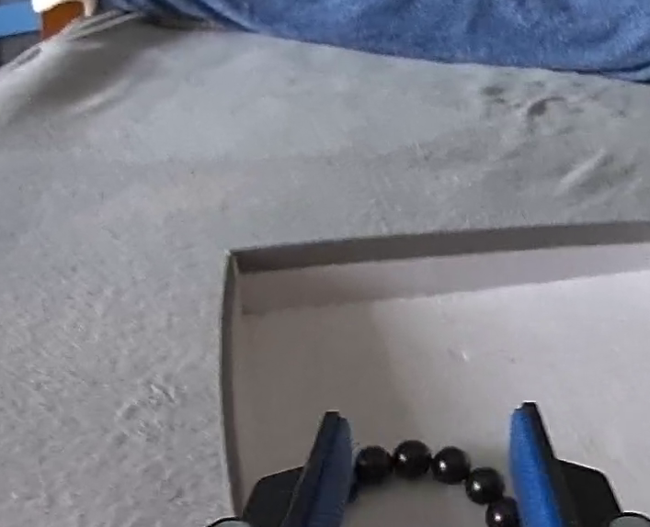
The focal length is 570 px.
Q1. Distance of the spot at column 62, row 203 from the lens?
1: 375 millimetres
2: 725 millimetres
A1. 1

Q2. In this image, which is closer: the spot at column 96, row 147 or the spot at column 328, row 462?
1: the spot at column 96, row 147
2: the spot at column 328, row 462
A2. 2

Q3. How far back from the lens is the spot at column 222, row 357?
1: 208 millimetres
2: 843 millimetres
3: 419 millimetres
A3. 1

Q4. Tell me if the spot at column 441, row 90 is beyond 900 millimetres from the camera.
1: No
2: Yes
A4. 1

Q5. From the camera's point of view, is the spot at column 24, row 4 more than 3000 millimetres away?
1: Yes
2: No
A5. 2

